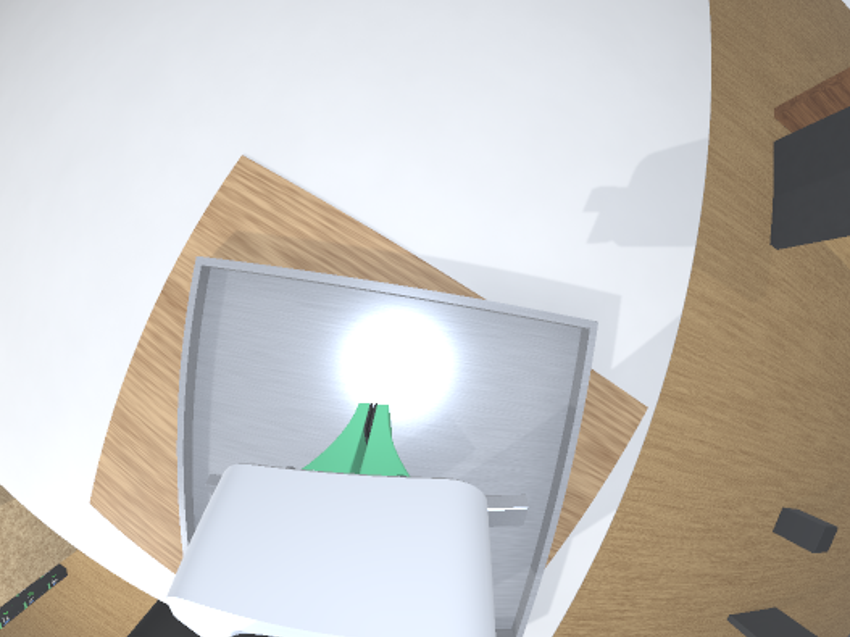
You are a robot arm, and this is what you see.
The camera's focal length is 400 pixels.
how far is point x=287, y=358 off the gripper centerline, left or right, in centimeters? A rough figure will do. left by 7
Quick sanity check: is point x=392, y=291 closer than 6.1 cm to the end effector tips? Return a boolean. False
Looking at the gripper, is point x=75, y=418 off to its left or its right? left
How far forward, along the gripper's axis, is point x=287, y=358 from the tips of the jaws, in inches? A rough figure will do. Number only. 3
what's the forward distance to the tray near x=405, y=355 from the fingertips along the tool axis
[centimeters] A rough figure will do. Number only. 9
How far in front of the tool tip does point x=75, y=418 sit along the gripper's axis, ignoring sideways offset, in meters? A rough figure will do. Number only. 0.03
